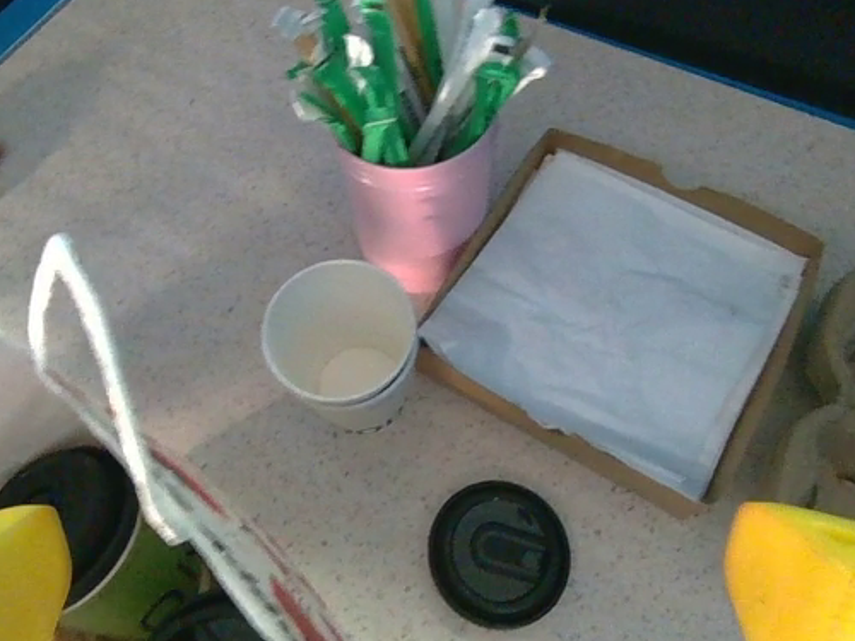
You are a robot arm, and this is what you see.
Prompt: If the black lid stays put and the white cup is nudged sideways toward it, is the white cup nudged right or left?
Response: right

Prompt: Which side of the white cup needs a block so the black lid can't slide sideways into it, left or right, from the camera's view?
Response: right

